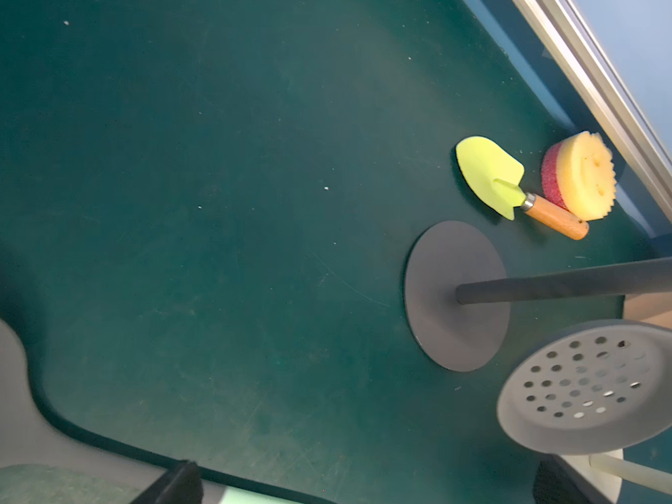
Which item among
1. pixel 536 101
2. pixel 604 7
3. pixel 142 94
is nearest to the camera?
pixel 142 94

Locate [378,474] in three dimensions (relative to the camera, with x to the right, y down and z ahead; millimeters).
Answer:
(35, 168, 258)

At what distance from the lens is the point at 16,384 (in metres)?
0.186

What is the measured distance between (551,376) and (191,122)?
0.918 ft

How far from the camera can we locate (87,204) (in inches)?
8.46

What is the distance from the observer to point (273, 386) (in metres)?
0.238

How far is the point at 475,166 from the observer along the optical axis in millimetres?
346

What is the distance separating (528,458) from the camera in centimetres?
32.6

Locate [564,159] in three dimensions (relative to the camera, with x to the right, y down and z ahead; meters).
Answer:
(0.267, -0.100, 0.374)

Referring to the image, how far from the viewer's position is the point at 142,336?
8.40 inches

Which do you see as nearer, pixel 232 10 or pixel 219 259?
pixel 219 259

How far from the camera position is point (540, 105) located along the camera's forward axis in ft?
1.380

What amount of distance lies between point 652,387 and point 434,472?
0.587 feet

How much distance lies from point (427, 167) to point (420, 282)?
0.356ft

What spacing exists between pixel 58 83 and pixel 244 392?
20.8 centimetres

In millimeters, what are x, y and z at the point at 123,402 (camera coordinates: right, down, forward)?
(-123, 83, 204)

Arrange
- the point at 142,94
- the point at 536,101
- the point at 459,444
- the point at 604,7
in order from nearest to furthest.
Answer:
the point at 142,94 → the point at 459,444 → the point at 604,7 → the point at 536,101

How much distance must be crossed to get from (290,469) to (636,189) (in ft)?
1.788

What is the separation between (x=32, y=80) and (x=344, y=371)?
257 millimetres

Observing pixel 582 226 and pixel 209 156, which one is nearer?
pixel 209 156

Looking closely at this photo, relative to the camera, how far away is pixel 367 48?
0.320 metres

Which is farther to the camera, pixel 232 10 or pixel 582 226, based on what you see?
pixel 582 226

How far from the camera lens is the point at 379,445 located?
0.861ft
